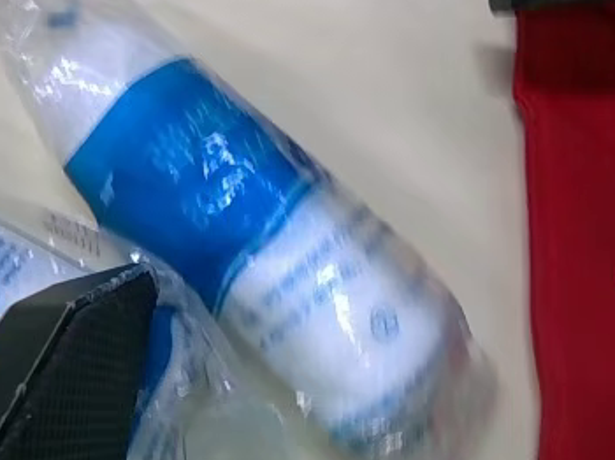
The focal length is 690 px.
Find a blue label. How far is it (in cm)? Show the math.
Location: (183, 171)
Edge pixels: (109, 113), (269, 238)
Size in pixels = sqrt((269 - 109)^2 + (238 - 113)^2) = 203 px
Physical size ≈ 4.2 cm
Depth = focal length * physical size / size in pixels = 690 * 4.2 / 203 = 14.3 cm
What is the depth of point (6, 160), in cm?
16.0
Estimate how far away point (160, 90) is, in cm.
14.0
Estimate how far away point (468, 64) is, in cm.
20.3
